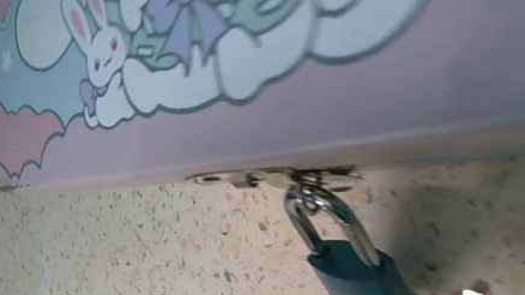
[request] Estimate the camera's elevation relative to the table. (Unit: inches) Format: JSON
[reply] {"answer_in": 4.8}
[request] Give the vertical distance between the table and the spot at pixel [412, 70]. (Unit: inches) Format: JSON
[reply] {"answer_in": 3.0}
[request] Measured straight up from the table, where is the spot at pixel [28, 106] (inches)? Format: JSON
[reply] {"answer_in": 3.0}
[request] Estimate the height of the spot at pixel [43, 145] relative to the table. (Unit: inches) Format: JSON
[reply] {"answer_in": 3.0}
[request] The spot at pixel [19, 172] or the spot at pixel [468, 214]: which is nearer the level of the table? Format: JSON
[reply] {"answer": "spot at pixel [468, 214]"}
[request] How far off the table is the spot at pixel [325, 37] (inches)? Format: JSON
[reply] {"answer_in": 3.0}
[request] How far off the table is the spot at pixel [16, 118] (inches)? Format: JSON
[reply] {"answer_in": 3.0}
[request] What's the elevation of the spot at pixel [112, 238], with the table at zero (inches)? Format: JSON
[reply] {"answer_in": 0.0}
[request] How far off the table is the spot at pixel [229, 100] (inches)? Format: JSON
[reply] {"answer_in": 3.0}
